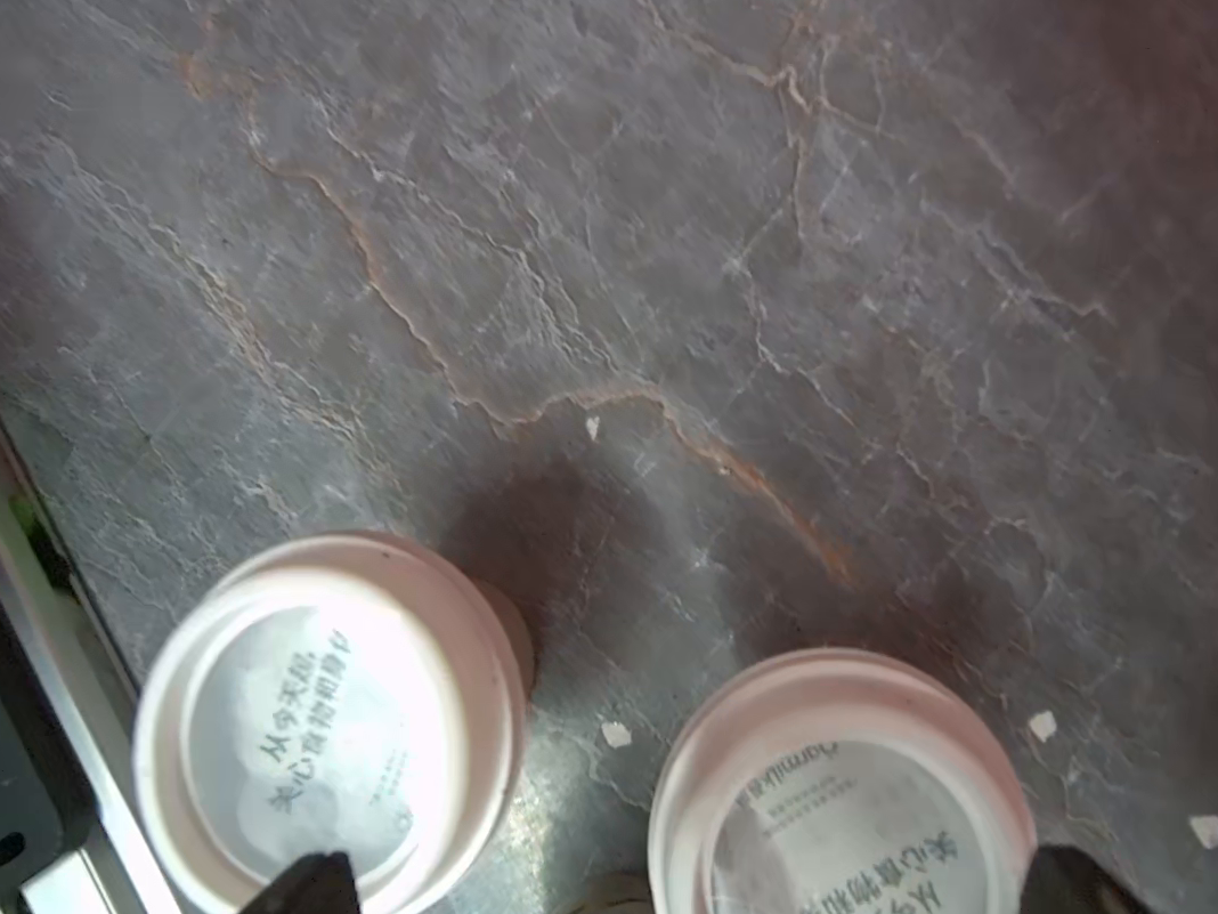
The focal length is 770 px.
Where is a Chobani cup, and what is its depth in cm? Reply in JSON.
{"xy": [331, 706], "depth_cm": 15.4}
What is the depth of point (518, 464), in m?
0.221
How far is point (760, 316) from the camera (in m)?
0.219
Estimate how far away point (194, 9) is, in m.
0.236
